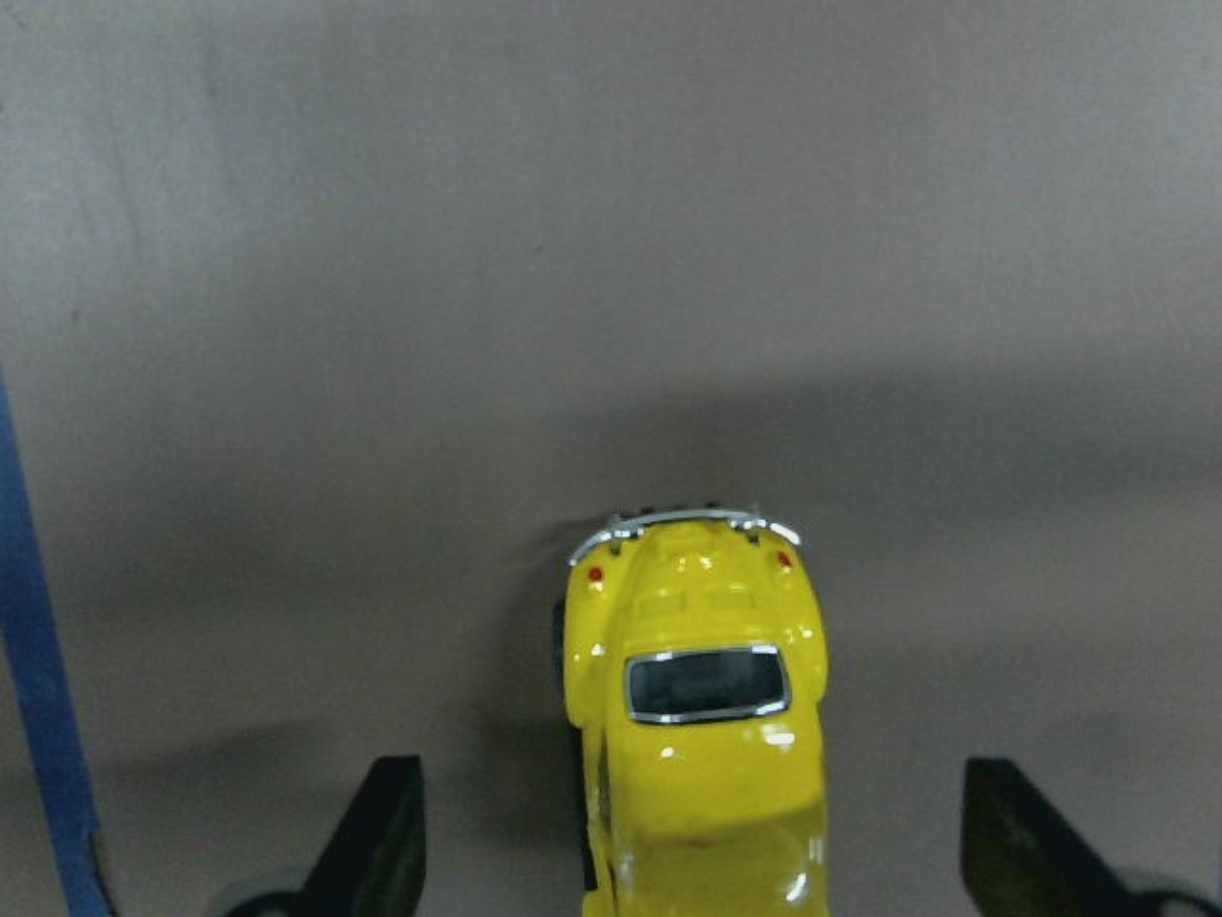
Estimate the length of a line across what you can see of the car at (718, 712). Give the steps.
Real span ≈ 4.3 cm
Edge pixels: (566, 712), (818, 712)
Span in pixels = 818 − 566 = 252 px
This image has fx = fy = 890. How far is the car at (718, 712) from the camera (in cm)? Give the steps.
Distance = focal length × real span ÷ span in pixels = 890 × 4.3 ÷ 252 = 15.2 cm
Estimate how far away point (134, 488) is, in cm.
16.3
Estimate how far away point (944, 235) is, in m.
0.162
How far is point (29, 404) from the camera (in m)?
0.160
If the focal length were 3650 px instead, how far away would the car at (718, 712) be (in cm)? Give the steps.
Distance = focal length × real span ÷ span in pixels = 3650 × 4.3 ÷ 252 = 62.3 cm
